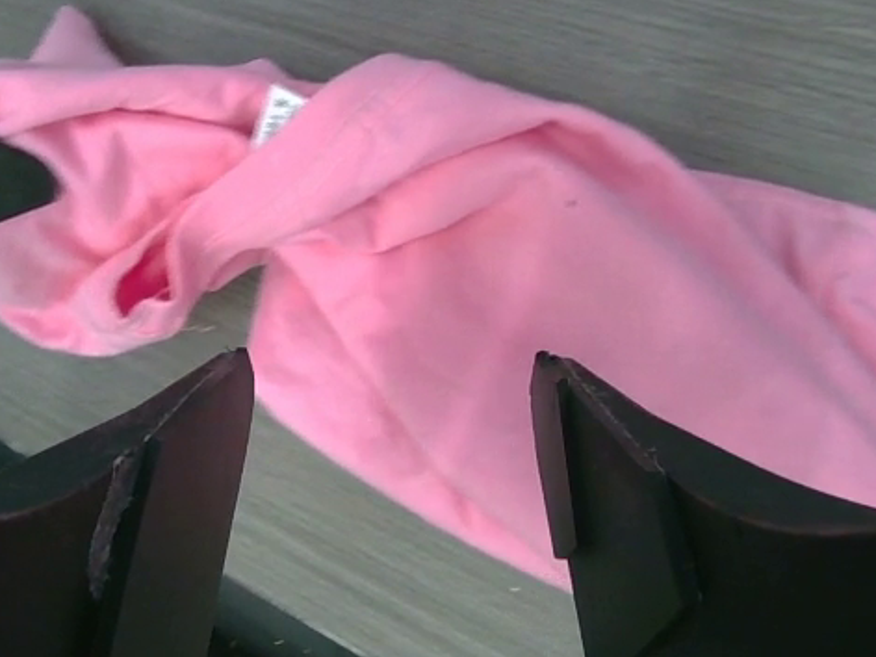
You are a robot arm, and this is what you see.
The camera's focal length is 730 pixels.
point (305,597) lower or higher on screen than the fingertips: lower
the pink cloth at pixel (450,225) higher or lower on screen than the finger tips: higher
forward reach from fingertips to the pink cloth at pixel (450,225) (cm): 7.4
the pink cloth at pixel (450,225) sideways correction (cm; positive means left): -1.6
